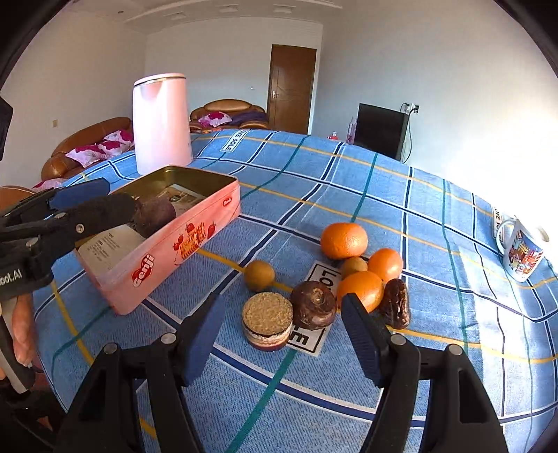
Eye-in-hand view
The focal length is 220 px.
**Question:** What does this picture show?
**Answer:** It shows black gripper fingers near a group of round fruits on a blue checked table in a room with pale walls.

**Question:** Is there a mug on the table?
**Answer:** Yes, there is.

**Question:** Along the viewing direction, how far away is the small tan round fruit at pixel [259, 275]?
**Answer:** Approximately 0.170 metres.

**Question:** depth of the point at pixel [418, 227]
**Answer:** Approximately 0.285 metres.

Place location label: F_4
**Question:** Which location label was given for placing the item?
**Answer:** F_4

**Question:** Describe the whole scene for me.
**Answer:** A table with a blue checked covering holds a group of orange and brown fruits, with a pink rectangular tin, a pink cylinder and a patterned mug around them. Black gripper parts reach in from the front and left. Behind the table are brown leather seats, a wooden door and a black screen-like object against pale walls.

